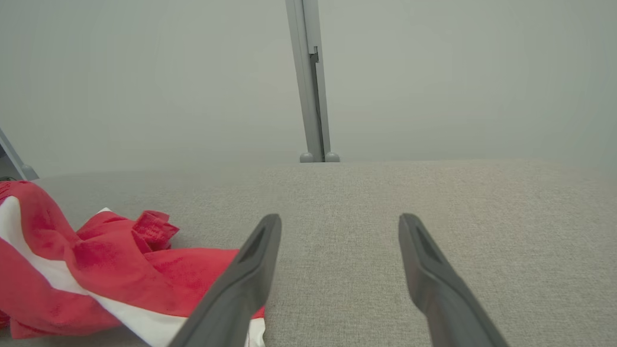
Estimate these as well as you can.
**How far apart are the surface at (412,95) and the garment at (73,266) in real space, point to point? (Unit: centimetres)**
about 68.2 cm

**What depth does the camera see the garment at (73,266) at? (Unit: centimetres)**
about 21.9 cm

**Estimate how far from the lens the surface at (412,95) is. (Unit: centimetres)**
about 69.3 cm

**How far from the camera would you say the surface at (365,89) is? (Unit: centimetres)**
about 71.0 cm

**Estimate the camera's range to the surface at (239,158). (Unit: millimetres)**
about 863 mm

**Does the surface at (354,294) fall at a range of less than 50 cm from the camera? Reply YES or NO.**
YES

